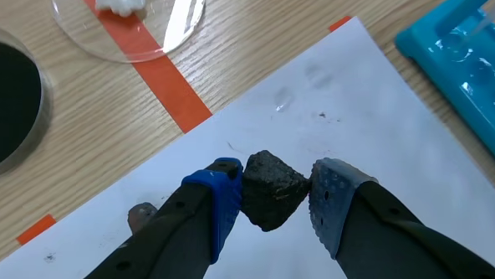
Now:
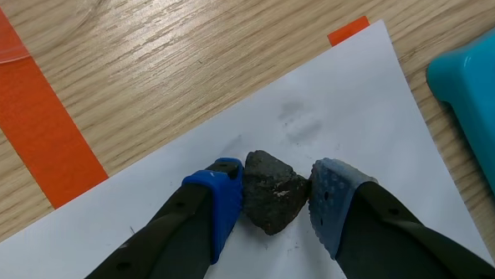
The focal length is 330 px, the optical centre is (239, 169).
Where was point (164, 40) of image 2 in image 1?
[232, 41]
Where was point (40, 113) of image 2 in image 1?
[172, 83]
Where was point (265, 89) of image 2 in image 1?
[294, 60]
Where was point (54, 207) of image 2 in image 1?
[183, 133]
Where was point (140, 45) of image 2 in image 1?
[221, 44]
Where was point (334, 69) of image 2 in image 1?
[335, 46]
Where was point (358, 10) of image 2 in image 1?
[344, 12]
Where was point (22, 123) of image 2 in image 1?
[163, 89]
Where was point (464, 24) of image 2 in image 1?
[414, 12]
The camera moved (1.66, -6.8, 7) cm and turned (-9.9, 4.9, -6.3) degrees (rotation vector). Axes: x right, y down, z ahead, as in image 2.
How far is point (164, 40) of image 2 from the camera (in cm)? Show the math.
In image 1: (232, 41)
Lens distortion: small
Corrected for the turn = (232, 41) rotated by (9.9, -4.9, 6.3) degrees = (221, -32)
Shift in y = -32 - 40 = -72 px
Pixels from centre = -32 - 169 = -201 px
Depth = (focal length * move down - pixels from centre * move ahead) / shift = (330 * (-6.8) - (-201) * 7) / (-72) = (-2244 - (-1407)) / (-72) = -837 / (-72) = 11.6 cm
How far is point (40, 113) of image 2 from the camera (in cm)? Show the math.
In image 1: (172, 83)
Lens distortion: small
Corrected for the turn = (172, 83) rotated by (9.9, -4.9, 6.3) degrees = (151, 7)
Shift in x = 151 - 40 = 111 px
Pixels from centre = 151 - 239 = -88 px
Depth = (focal length * move right - pixels from centre * move ahead) / shift = (330 * 1.66 - (-88) * 7) / 111 = (547.8 - (-616)) / 111 = 1163.8 / 111 = 10.5 cm
